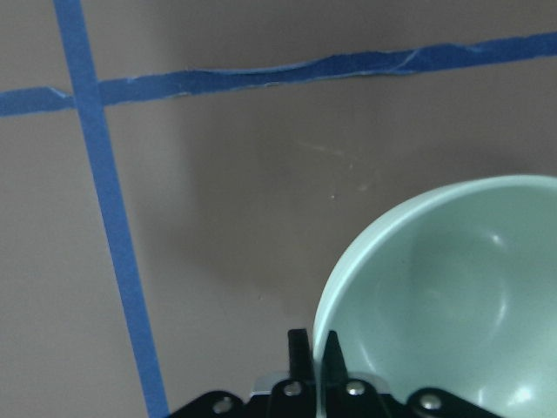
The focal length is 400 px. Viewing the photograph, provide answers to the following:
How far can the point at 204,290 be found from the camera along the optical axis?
18.2 centimetres

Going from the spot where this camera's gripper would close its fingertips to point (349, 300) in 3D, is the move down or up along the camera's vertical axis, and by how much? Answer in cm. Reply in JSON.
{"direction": "up", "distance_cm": 2.0}

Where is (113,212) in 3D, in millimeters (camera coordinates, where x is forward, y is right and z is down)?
(170, -71, 1)

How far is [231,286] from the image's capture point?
0.183 metres

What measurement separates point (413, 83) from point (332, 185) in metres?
0.055

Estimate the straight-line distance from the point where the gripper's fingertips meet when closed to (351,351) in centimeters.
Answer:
2.2

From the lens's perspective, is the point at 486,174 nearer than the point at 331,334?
No

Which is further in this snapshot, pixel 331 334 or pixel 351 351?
pixel 351 351

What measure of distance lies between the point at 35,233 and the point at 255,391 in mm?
117

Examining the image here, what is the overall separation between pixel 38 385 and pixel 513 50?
0.846 feet

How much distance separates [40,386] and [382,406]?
161 mm

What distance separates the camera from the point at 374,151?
17.6 centimetres

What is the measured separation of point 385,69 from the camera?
0.168 meters

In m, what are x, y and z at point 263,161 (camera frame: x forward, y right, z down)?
(0.172, -0.007, -0.021)

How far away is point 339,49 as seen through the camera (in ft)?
0.541

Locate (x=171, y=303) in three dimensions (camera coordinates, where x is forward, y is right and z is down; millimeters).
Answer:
(182, -49, 42)

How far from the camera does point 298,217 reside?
0.586 feet

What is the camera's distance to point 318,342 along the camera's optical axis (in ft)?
0.463

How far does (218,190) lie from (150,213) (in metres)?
0.031

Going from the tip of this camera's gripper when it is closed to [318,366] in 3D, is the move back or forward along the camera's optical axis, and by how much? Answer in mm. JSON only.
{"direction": "back", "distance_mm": 25}

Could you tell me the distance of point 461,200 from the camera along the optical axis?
0.517ft

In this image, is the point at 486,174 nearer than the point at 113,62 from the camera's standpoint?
No

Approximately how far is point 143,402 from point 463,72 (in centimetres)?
20.8

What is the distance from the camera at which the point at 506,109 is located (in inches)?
6.98

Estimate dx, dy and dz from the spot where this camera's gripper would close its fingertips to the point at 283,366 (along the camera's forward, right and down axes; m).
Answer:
(0.033, -0.011, 0.017)
